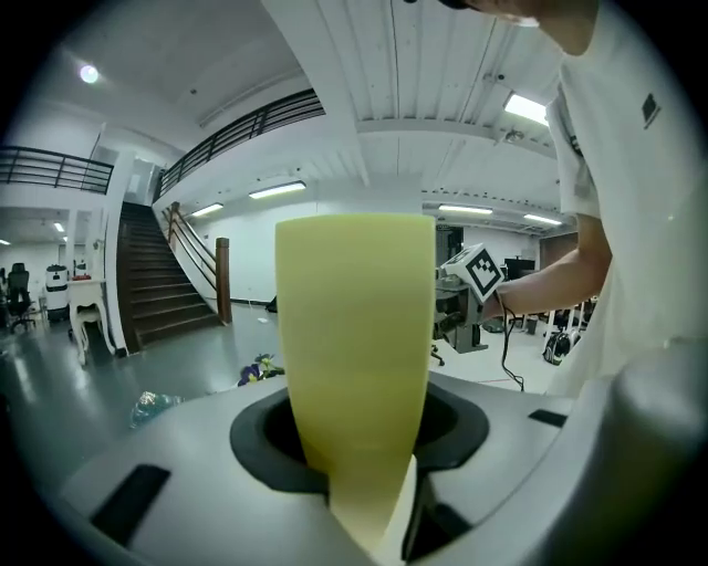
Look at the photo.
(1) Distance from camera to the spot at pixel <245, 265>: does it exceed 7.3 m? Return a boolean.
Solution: false
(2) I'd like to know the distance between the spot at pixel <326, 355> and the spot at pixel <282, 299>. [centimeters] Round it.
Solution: 3 cm
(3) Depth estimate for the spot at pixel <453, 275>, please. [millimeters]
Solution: 250 mm
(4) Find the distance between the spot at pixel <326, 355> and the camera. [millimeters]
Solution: 66 mm
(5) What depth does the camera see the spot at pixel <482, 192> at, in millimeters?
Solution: 2881 mm
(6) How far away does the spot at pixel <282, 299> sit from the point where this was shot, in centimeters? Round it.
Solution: 6 cm
